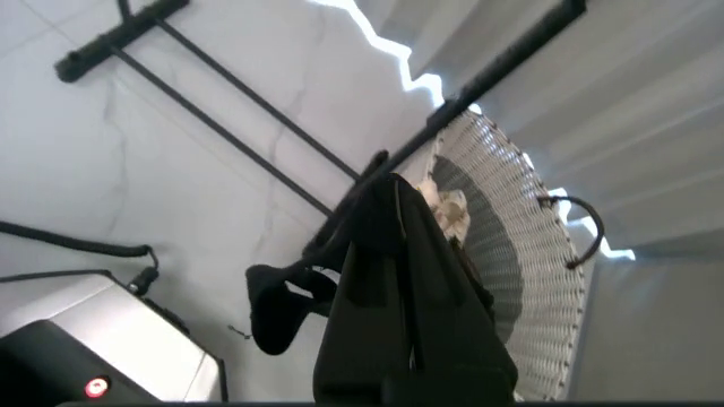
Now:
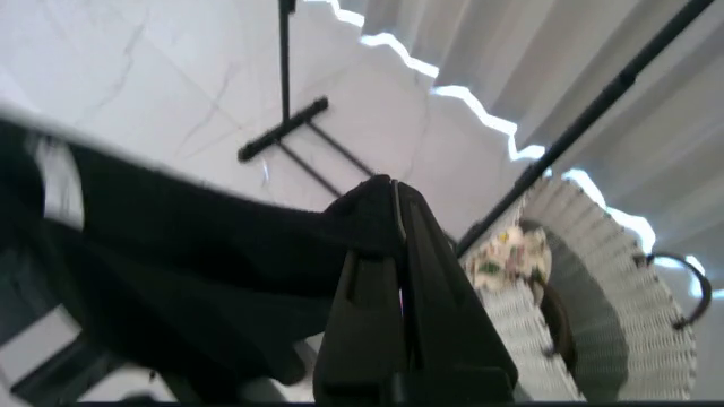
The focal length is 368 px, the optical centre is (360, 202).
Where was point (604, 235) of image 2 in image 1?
[512, 174]
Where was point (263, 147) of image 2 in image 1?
[96, 59]
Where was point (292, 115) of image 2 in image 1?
[135, 13]
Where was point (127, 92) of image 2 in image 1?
out of view
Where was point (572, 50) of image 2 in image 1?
out of view
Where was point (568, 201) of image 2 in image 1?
[479, 137]
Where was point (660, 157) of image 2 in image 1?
[558, 80]
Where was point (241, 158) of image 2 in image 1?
[64, 75]
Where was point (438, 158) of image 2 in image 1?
[335, 75]
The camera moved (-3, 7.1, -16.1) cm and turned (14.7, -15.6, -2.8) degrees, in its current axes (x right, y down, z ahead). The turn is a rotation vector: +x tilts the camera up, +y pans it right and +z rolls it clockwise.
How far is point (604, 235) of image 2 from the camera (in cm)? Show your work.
In image 1: (512, 174)
Lens distortion: small
With the camera's turn undone = (512, 174) rotated by (-14.7, 15.6, 2.8) degrees = (652, 285)
Parallax in y = 285 - 235 = 50 px
Pixels from centre = 285 - 202 = 83 px
Depth = (focal length * move down - pixels from centre * move ahead) / parallax = (368 * 7.1 - 83 * (-16.1)) / 50 = (2612.8 - (-1336.3)) / 50 = 3949.1 / 50 = 79.0 cm
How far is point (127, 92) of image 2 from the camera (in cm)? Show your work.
In image 1: out of view, so can't triangulate
Estimated depth: about 125.5 cm
